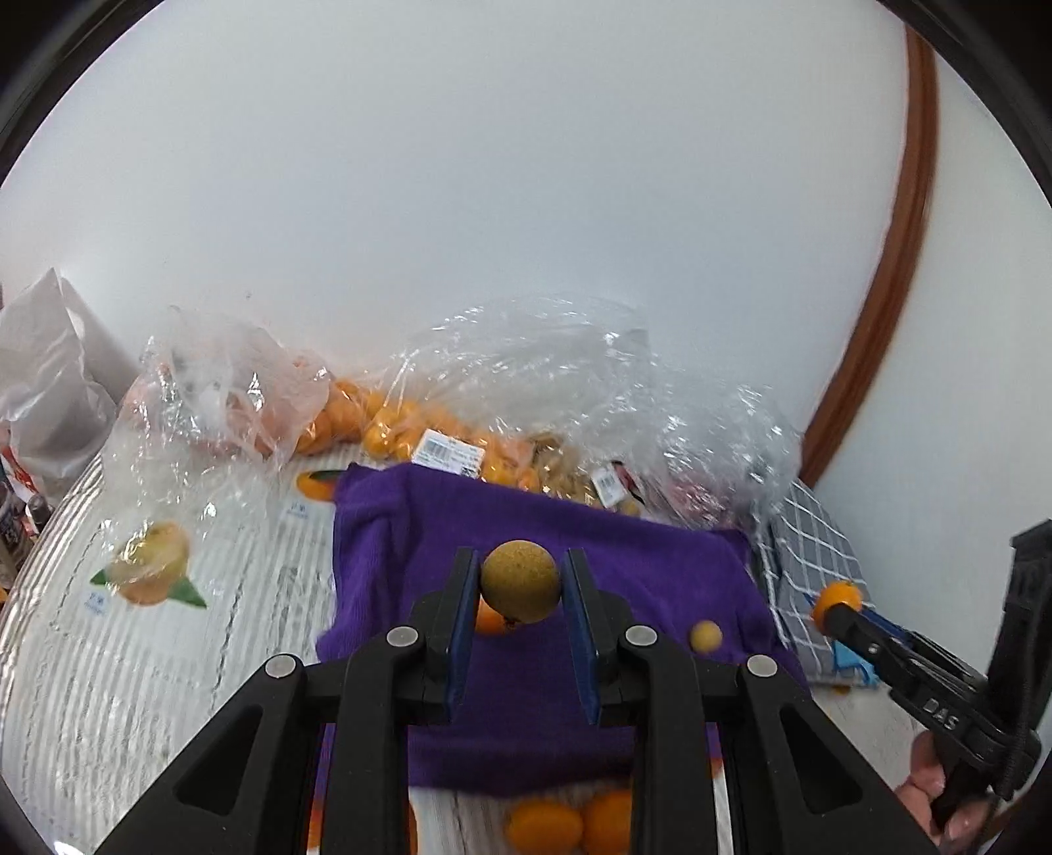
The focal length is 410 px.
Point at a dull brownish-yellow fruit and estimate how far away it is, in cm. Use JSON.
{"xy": [520, 583], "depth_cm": 10.9}
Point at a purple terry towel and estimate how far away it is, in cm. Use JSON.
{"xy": [527, 749], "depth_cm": 15.0}
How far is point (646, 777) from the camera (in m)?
0.044
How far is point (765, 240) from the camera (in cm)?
41.7
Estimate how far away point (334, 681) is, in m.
0.066
